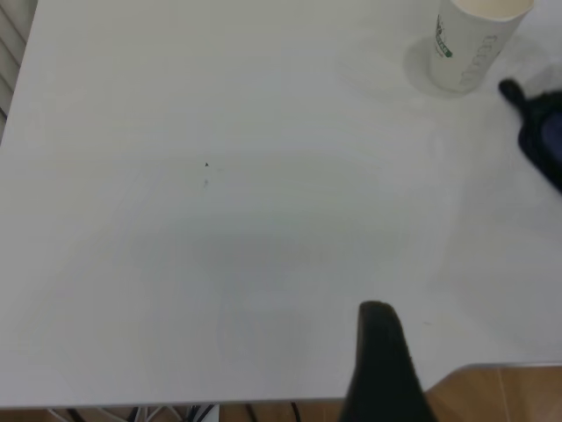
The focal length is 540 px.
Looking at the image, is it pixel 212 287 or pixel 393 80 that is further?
pixel 393 80

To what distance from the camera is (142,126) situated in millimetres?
575

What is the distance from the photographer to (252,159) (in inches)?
21.90

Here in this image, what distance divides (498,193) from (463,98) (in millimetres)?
119

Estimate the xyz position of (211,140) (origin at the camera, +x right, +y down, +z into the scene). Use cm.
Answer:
(-8.0, -8.1, 56.7)

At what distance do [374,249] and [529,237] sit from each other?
0.480ft

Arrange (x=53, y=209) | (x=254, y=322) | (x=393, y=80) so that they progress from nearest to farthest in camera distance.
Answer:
(x=254, y=322) → (x=53, y=209) → (x=393, y=80)

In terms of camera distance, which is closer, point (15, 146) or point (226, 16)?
point (15, 146)

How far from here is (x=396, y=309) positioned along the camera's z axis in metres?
0.48

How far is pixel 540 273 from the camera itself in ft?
1.63

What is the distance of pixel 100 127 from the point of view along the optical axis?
57.5 cm

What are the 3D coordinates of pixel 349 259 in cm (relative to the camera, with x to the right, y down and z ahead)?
(5.9, 4.0, 50.6)

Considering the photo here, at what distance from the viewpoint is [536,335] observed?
1.553 ft

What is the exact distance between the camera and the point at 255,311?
48.6cm

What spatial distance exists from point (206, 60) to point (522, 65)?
353 mm

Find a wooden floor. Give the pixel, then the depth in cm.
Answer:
(500, 396), 120.7 cm

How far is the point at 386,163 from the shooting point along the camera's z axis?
21.73 inches

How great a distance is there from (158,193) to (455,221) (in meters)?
0.29
